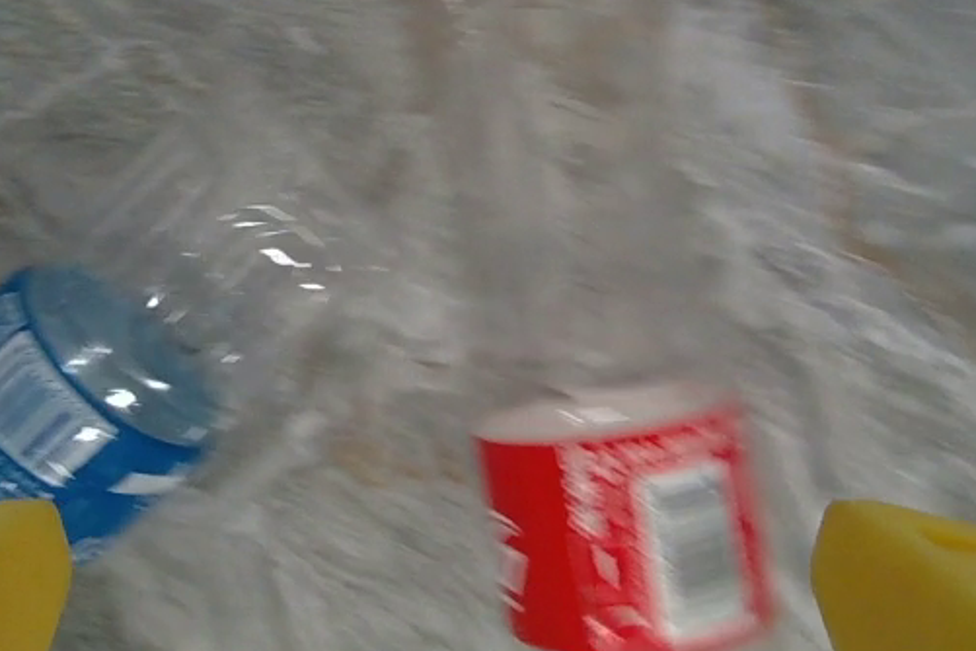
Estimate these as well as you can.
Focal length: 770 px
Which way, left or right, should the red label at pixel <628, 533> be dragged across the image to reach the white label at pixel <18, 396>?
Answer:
left
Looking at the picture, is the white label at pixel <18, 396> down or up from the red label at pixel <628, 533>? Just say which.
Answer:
up
